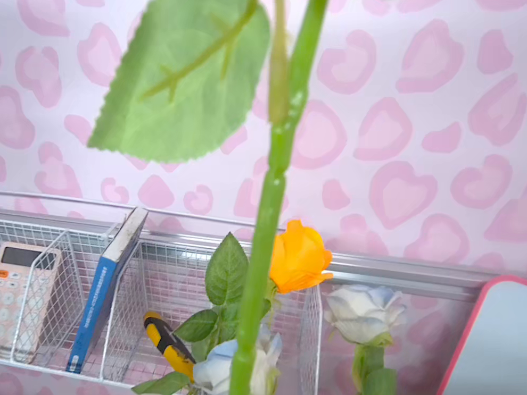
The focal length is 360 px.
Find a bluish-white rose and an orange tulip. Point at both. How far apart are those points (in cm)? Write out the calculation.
Bluish-white rose: pixel (364, 310), depth ≈ 32.2 cm
Orange tulip: pixel (301, 260), depth ≈ 31.2 cm
Difference across the image ≈ 7.4 cm
Depth difference = 32.2 - 31.2 = 1.0 cm
Distance = sqrt(difference across the image^2 + depth difference^2) = sqrt(7.4^2 + 1.0^2) = 7.5 cm
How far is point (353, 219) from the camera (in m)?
0.450
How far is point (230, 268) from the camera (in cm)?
30.8
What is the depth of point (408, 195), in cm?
42.8
